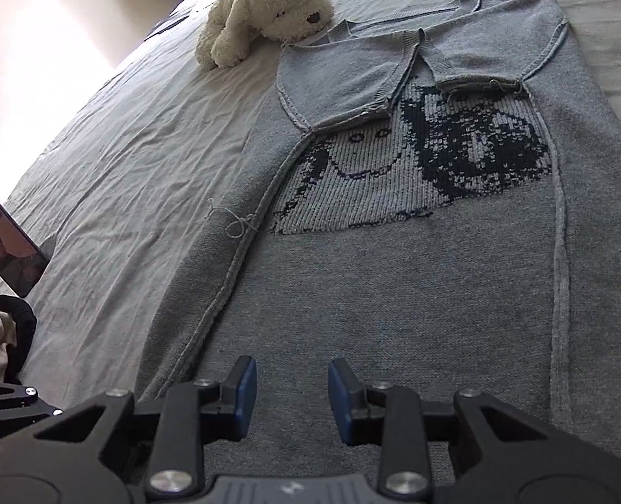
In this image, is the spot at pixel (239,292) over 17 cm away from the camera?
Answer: Yep.
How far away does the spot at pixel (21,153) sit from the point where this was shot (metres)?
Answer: About 1.406 m.
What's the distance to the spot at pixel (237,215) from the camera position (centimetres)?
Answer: About 29.6 cm.
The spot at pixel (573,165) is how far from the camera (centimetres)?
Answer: About 18.7 cm.
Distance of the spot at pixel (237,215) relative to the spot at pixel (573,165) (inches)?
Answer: About 9.1 in.
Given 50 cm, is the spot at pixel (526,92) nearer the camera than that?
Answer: Yep.
